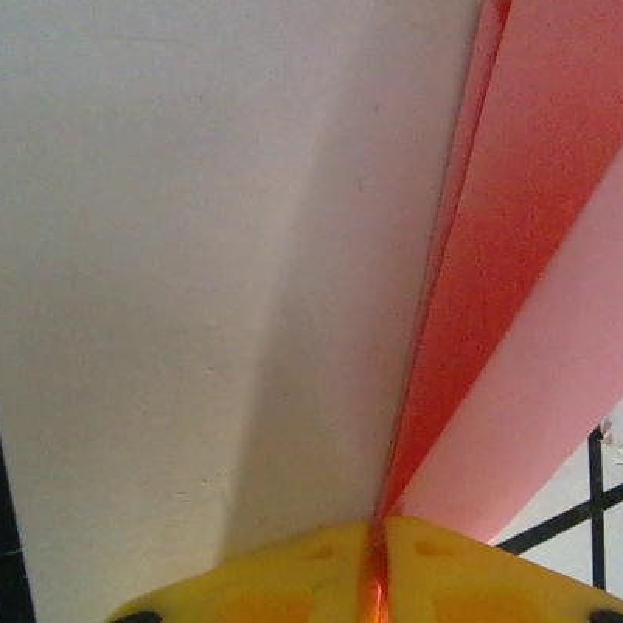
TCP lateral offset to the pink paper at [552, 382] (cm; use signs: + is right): +3.0
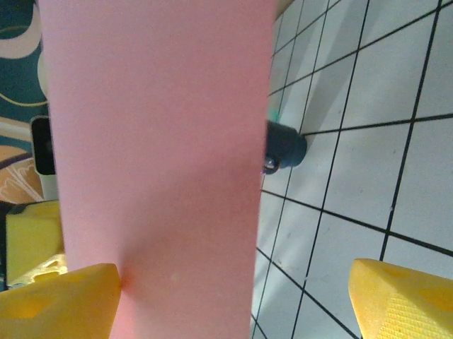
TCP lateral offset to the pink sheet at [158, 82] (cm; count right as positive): -2.5
